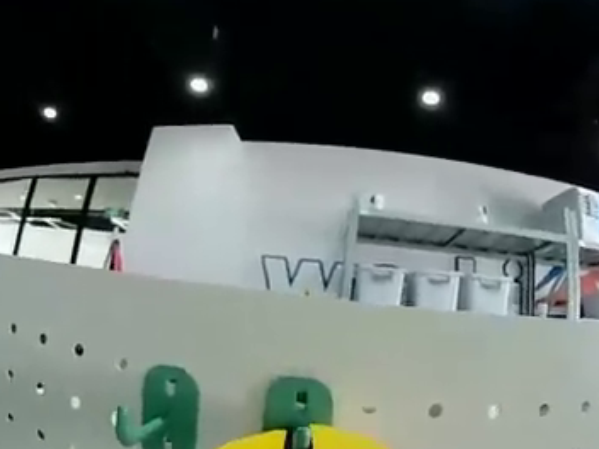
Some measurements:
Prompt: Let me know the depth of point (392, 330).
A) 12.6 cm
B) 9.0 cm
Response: A

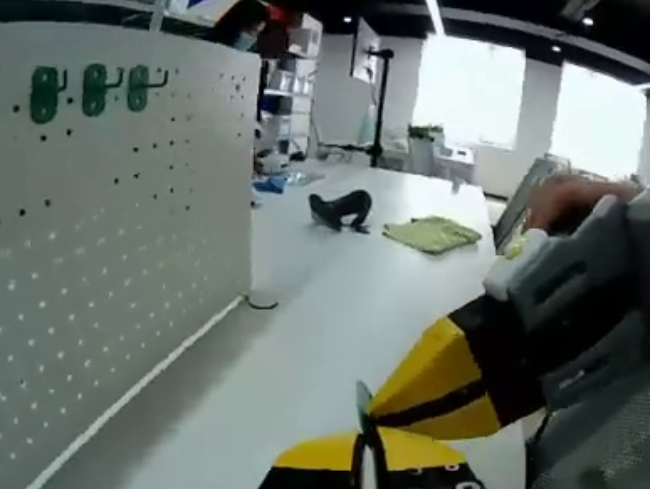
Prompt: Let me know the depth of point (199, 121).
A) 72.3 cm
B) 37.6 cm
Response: B

